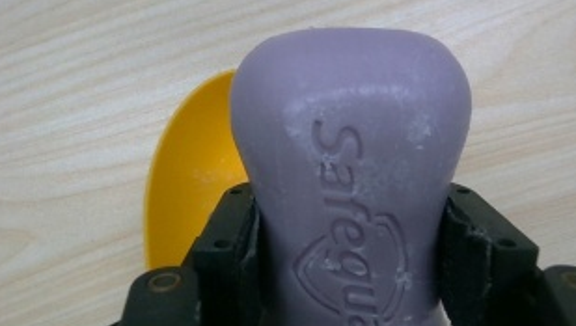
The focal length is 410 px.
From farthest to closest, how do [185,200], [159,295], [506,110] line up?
[506,110]
[185,200]
[159,295]

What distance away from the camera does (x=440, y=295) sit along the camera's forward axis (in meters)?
0.082

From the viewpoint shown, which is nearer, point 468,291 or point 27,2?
point 468,291

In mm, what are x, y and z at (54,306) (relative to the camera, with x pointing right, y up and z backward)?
(-104, -64, -184)

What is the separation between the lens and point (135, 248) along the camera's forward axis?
0.183 meters

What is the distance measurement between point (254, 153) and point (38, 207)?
0.155 meters

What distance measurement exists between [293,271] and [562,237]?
6.31 inches

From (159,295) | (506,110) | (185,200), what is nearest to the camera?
(159,295)

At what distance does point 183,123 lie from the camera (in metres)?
0.136

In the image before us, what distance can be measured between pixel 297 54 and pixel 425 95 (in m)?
0.023

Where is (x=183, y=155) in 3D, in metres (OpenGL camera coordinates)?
(-0.035, 0.002, -0.140)

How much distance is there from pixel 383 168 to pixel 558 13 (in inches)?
6.62

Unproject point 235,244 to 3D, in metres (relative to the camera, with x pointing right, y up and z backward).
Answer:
(-0.009, -0.014, -0.070)

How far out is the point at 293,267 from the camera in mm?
73

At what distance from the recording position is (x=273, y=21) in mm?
184

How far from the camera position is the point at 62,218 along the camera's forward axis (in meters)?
0.185

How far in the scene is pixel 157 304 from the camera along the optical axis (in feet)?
0.204

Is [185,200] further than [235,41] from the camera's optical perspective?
No

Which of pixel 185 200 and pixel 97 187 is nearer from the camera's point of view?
pixel 185 200

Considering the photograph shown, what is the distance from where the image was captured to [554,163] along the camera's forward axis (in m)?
0.175

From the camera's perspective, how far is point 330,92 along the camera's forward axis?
6.6cm

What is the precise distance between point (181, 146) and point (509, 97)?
0.468ft

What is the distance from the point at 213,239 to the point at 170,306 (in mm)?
14
